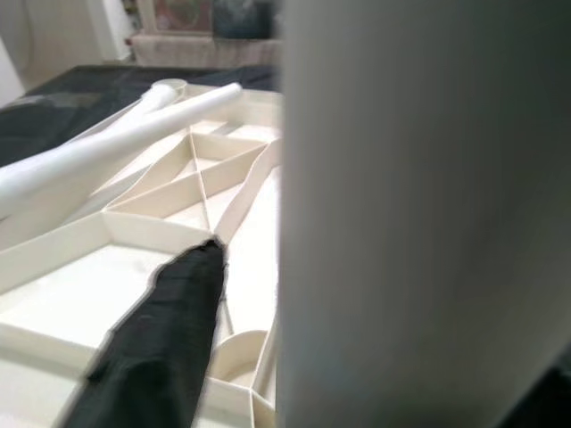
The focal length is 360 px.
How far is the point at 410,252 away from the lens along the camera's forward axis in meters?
0.047

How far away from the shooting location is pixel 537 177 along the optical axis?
0.042 meters

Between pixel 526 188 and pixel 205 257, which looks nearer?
pixel 526 188

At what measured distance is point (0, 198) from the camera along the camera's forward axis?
0.268 meters

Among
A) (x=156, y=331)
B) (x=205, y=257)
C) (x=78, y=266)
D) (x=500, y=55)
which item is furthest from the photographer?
(x=78, y=266)

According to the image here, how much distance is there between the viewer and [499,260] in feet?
0.150

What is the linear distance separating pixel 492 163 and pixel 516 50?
1.2 centimetres

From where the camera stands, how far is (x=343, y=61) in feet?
0.142

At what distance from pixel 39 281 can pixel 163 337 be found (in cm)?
25.9

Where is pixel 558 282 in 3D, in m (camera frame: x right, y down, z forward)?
(0.036, 0.010, 0.048)

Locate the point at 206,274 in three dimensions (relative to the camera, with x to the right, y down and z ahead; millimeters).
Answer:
(-19, 16, 87)

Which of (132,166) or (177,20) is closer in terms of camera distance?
(132,166)

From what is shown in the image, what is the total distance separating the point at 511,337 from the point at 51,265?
306 mm

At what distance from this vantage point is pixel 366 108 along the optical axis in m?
0.043

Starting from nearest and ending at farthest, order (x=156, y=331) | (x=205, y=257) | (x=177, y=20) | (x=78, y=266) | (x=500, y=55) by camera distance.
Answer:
1. (x=500, y=55)
2. (x=156, y=331)
3. (x=205, y=257)
4. (x=78, y=266)
5. (x=177, y=20)

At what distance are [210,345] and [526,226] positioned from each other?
0.063m

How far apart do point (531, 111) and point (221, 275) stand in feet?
0.250

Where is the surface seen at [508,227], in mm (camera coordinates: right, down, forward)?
(27, 2, 44)

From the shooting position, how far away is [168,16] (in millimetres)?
958

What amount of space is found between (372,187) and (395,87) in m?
0.012

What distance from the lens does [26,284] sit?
0.262 meters

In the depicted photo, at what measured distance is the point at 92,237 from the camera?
289 mm

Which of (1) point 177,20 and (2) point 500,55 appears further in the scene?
(1) point 177,20
